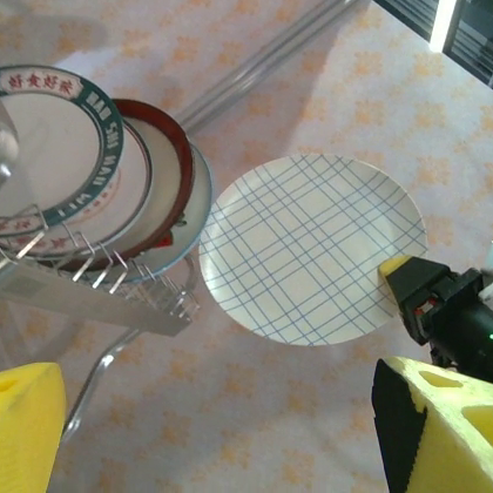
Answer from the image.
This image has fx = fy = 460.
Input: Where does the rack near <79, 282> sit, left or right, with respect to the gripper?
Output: left
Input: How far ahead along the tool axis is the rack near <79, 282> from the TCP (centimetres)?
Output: 22.7 cm
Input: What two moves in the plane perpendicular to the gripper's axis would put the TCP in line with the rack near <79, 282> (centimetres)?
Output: left by 10.9 cm, down by 13.2 cm
